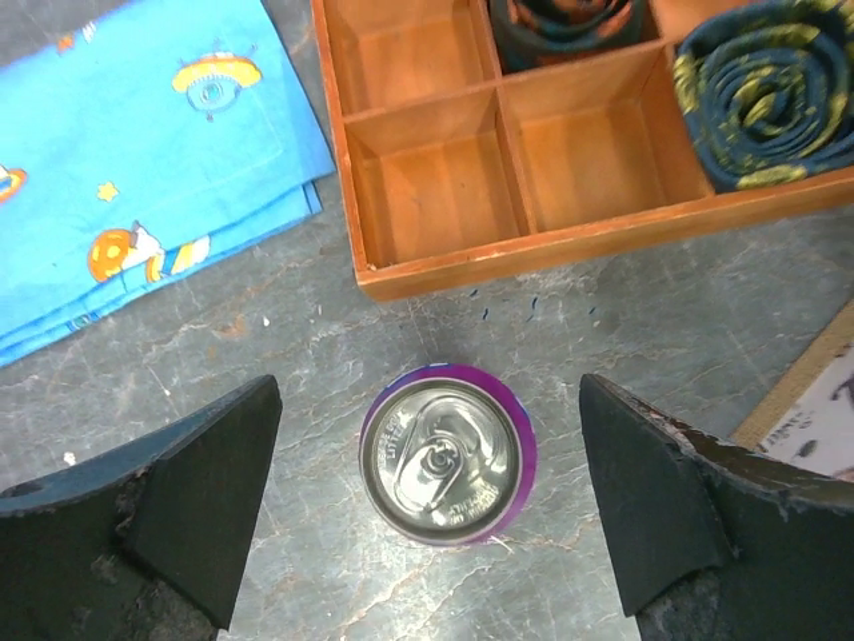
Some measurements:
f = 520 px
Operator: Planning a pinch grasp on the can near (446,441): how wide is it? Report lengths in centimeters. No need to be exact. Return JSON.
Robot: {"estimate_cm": 6}
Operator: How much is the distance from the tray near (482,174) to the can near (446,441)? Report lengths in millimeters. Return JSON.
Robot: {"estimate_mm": 180}
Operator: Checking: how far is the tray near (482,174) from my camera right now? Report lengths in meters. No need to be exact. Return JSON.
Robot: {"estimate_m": 0.30}
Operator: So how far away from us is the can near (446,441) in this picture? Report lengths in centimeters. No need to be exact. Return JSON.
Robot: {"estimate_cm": 17}
